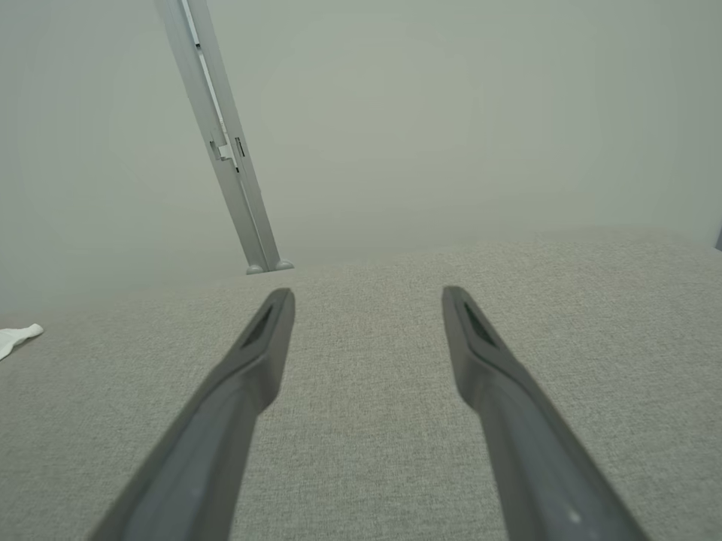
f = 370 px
Operator: Estimate the camera's range to the point at (198, 339).
Robot: 14.1 inches
Operator: the depth at the point at (159, 49)?
Robot: 24.1 inches
Operator: How far off is the point at (328, 315) from the point at (144, 237)?
Robot: 24.1 inches
